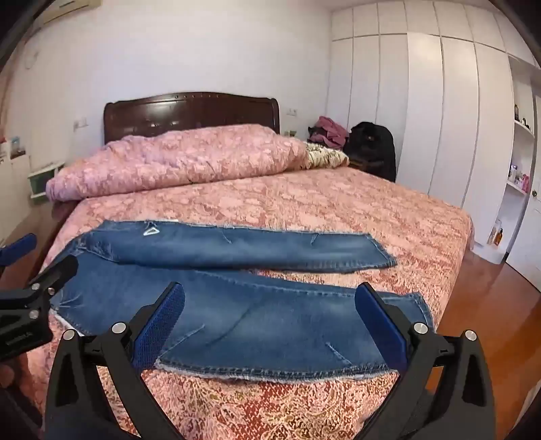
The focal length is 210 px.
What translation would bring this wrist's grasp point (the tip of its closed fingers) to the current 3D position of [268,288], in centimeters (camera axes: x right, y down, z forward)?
(-0.4, 6.6, 20.8)

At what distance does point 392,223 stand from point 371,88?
221.9 cm

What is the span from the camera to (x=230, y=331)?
25.3 cm

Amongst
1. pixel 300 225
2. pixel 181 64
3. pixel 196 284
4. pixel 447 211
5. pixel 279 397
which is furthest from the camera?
pixel 181 64

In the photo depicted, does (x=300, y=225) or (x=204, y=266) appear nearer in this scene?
(x=204, y=266)

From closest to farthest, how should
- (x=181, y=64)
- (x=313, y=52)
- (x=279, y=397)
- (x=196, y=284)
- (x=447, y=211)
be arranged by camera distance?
(x=279, y=397) < (x=196, y=284) < (x=447, y=211) < (x=181, y=64) < (x=313, y=52)

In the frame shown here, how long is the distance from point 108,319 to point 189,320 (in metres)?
0.139

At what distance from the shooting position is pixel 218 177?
3.021 feet

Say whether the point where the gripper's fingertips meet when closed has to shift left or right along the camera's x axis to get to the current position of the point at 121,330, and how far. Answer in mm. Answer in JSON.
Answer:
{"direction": "left", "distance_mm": 58}

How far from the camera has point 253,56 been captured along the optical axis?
1.724m

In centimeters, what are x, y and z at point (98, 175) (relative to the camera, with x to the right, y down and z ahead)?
(-76.3, -22.8, 67.1)

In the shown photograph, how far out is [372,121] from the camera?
80.59 inches

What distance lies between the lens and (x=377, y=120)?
1985 millimetres

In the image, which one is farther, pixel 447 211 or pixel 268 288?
pixel 447 211

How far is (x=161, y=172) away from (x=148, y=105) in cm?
118.8

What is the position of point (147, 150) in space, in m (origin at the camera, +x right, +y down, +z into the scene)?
(-0.731, -0.450, 1.025)

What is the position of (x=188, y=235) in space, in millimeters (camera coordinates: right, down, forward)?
(-193, 21, 464)

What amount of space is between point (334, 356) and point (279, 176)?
0.946m

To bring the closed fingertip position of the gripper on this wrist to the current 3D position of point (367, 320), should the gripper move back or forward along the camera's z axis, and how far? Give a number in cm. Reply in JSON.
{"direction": "back", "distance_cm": 4.0}

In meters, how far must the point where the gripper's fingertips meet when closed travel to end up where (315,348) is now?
0.171

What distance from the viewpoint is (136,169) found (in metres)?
0.755

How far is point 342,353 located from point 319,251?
9.69 inches

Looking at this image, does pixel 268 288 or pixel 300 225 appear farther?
pixel 300 225

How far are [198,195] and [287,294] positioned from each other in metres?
0.564

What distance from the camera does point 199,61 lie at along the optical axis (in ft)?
4.859

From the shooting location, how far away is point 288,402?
0.161 metres

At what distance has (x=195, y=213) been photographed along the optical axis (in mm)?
599
